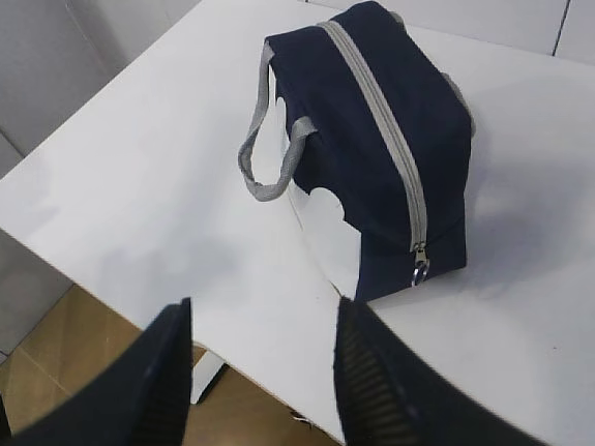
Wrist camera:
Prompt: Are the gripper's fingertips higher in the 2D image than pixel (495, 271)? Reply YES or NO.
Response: NO

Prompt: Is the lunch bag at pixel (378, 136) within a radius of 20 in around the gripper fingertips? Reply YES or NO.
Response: YES

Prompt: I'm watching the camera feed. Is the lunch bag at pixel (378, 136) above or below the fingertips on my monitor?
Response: above

